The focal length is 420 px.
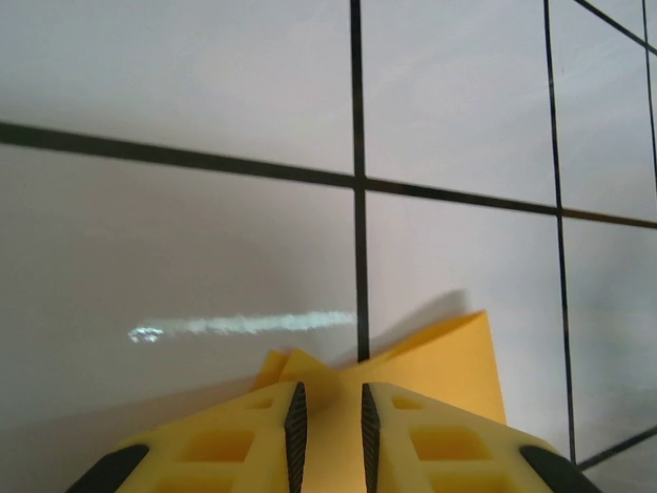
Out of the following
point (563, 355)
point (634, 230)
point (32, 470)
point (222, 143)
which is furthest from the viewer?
point (634, 230)

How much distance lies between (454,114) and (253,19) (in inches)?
2.76

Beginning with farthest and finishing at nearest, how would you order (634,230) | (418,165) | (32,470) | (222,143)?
(634,230) > (418,165) > (222,143) > (32,470)

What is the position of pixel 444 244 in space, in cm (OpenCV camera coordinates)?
(3.5, -0.1, 12.8)

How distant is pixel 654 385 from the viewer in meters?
0.20

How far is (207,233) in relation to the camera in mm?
89

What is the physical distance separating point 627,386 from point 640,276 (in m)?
0.05

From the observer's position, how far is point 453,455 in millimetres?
71

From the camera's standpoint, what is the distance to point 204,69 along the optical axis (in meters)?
0.09

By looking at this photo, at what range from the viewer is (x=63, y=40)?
0.253ft

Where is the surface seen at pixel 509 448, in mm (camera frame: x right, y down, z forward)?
(27, 31, 62)

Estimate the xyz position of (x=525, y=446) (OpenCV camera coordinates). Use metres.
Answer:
(0.030, 0.030, 0.063)

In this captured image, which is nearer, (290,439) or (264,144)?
(290,439)

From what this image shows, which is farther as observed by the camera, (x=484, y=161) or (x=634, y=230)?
(x=634, y=230)

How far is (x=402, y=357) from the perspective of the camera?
0.11 m

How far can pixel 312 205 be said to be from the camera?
10.4 centimetres

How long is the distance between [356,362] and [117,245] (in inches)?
2.48

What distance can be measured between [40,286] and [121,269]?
1.3 cm

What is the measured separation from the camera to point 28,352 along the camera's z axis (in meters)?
0.07

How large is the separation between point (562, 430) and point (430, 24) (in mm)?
153

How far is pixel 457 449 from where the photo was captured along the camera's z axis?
70 millimetres

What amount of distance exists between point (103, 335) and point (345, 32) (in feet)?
0.31

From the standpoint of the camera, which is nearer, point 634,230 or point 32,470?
point 32,470
